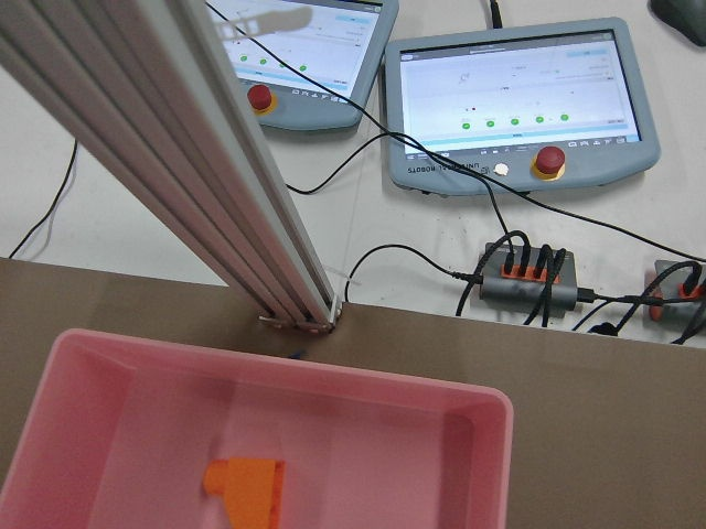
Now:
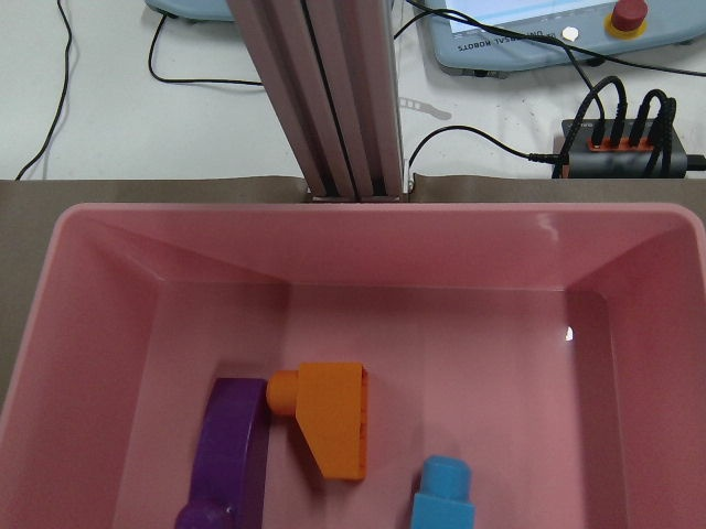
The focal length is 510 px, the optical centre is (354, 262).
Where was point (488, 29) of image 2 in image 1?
[434, 156]
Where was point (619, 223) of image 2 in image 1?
[461, 392]
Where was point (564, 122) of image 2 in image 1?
[487, 245]
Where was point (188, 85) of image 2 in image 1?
hidden
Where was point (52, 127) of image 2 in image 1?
[59, 191]
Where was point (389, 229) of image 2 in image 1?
[301, 371]
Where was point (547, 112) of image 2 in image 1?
[477, 231]
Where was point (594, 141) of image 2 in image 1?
[505, 268]
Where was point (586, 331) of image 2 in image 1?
[455, 447]
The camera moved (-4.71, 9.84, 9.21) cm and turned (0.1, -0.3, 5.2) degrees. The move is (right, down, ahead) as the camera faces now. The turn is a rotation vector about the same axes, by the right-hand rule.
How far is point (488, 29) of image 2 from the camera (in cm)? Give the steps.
Match in image 1: (434, 156)
Lens distortion: small
Corrected for the turn = (434, 156) rotated by (-0.1, 0.3, -5.2) degrees = (427, 150)
Disparity in y = 150 - 29 = 121 px
Pixels from centre = 150 - 262 = -112 px
Depth = (focal length * move down - pixels from centre * move ahead) / disparity = (510 * 9.84 - (-112) * 9.21) / 121 = (5018.4 - (-1031.52)) / 121 = 6049.92 / 121 = 50.0 cm
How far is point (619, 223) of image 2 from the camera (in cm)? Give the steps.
Match in image 1: (461, 392)
Lens distortion: small
Corrected for the turn = (461, 392) rotated by (-0.1, 0.3, -5.2) degrees = (475, 383)
Disparity in y = 383 - 223 = 160 px
Pixels from centre = 383 - 262 = 121 px
Depth = (focal length * move down - pixels from centre * move ahead) / disparity = (510 * 9.84 - 121 * 9.21) / 160 = (5018.4 - 1114.41) / 160 = 3903.99 / 160 = 24.4 cm
